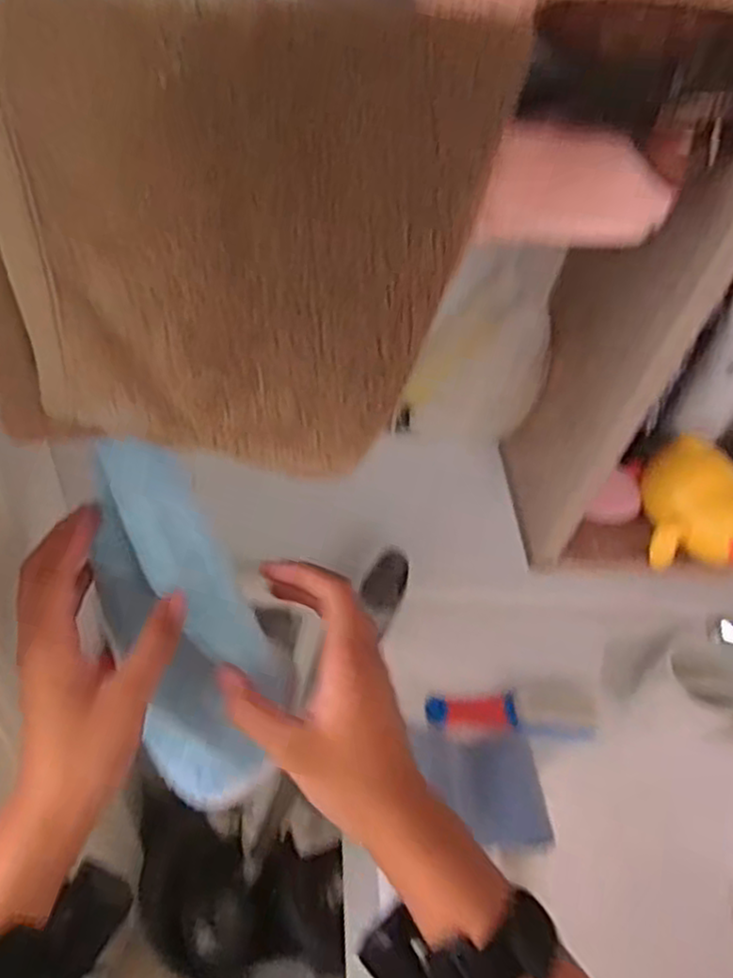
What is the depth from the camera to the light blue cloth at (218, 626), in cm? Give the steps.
Opposite edges: (109, 438), (235, 807)
Actual size across the line of sight ≈ 22.7 cm
Size in pixels = √((235 - 109)² + (807 - 438)²) = 390 px
Focal length ≈ 700 px
Depth = focal length × actual size / size in pixels = 700 × 22.7 / 390 = 40.7 cm
